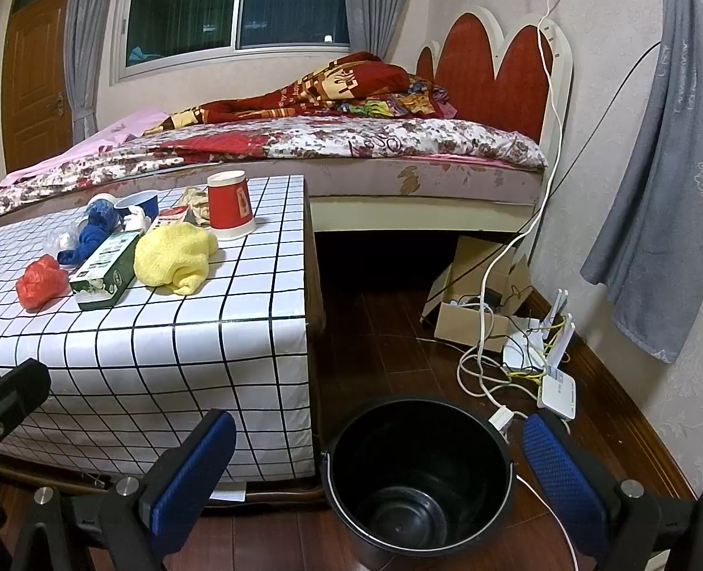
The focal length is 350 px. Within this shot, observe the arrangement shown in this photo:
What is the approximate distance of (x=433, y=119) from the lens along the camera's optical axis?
2.948ft

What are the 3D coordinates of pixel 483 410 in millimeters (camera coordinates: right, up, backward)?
(308, -292, -740)

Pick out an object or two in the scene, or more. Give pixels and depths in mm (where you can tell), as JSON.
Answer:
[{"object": "white checked cloth", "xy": [177, 352], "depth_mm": 285}, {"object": "green-and-white carton", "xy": [106, 263], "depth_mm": 323}, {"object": "grey curtain", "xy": [670, 146]}, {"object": "yellow cloth", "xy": [174, 257], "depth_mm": 322}, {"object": "red crumpled bag", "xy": [39, 281]}, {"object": "empty black bucket", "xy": [421, 482], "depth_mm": 539}]

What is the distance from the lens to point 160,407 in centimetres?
32.1

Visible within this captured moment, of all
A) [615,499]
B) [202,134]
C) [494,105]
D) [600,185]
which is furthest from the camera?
[494,105]

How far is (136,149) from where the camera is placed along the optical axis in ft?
2.405

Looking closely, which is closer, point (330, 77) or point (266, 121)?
point (266, 121)

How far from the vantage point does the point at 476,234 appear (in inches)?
42.74

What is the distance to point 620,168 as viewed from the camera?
0.657 m

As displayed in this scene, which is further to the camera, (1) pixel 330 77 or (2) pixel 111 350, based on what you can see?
(1) pixel 330 77

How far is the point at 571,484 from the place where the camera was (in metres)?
0.069

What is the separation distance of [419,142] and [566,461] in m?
0.886

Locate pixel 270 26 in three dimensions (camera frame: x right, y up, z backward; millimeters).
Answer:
(-559, 1687, -1758)

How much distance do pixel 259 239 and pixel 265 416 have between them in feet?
0.729

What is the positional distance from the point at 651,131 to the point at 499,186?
50.9 centimetres

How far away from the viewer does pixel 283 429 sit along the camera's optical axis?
365mm

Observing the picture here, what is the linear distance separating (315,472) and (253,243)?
13.56 inches

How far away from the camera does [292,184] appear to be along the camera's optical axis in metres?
0.678
